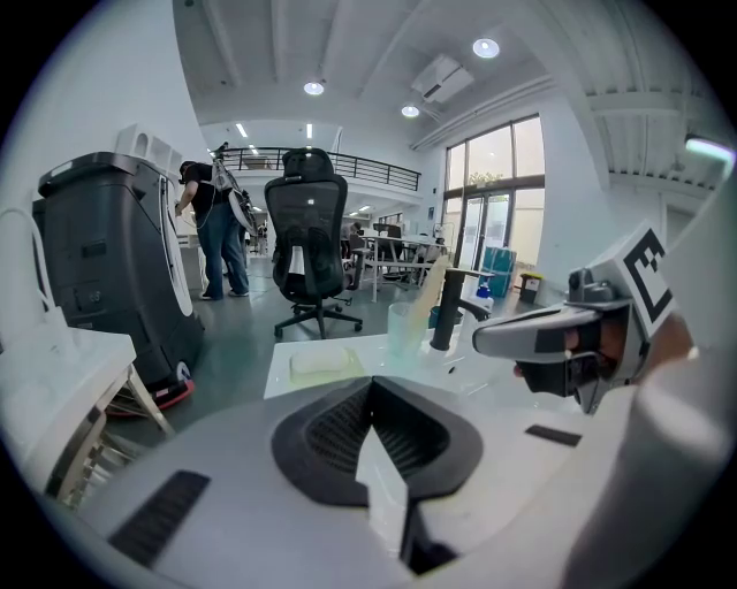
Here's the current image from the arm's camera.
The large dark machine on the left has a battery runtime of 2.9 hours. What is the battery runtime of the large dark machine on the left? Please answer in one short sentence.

Its battery runtime is 2.9 hours.

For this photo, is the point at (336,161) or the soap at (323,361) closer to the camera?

soap at (323,361)

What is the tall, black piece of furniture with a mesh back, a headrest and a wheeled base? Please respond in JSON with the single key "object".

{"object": "office chair"}

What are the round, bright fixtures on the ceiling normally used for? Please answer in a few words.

Lighting the room

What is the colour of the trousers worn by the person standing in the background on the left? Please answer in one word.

Blue

